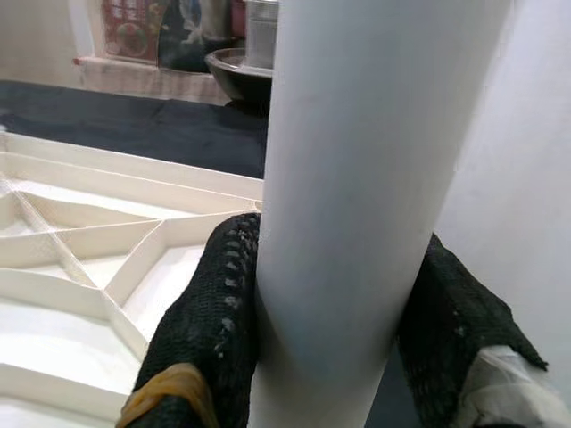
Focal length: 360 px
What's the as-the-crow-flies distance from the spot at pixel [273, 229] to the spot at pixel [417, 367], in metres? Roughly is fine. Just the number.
0.04
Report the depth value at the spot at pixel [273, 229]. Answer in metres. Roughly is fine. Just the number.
0.06
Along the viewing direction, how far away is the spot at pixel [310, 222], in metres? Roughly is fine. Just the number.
0.06
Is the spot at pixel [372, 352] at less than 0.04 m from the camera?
No.
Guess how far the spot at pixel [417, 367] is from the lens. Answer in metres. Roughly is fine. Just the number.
0.07
